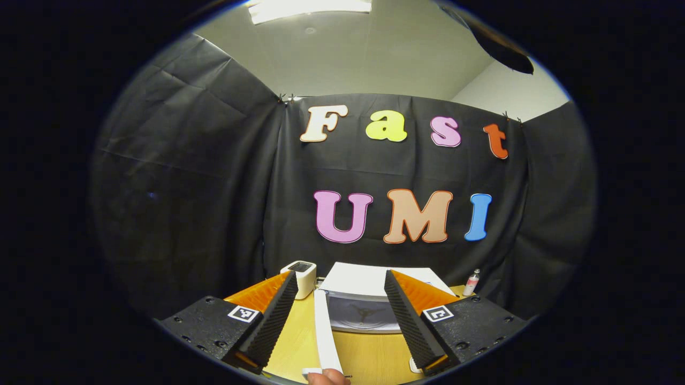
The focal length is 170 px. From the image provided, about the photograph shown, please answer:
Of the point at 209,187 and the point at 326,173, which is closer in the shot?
the point at 209,187

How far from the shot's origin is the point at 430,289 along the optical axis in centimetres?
10.1

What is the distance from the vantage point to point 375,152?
0.863 meters

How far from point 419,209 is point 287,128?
3.068 ft

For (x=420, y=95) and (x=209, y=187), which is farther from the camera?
(x=420, y=95)

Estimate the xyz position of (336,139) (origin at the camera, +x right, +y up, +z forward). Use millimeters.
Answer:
(-32, 361, 921)

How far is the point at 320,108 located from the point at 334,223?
0.833 meters

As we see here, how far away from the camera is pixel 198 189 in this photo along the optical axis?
50.6 centimetres

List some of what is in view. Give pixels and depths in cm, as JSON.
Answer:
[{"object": "microwave", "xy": [374, 280], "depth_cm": 47.5}]

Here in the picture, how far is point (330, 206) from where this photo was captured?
2.813 ft

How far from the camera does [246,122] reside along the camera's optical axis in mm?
736

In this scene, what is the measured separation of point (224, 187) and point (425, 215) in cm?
95.1

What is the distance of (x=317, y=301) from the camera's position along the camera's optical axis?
34.3 cm

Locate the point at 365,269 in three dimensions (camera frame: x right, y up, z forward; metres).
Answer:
(0.085, -0.304, 0.571)

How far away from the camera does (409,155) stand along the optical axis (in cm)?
82.3

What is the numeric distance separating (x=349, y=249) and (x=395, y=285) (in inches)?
28.51

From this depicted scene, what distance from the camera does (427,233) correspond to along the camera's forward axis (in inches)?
29.11

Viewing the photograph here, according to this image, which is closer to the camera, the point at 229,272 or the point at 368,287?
the point at 368,287
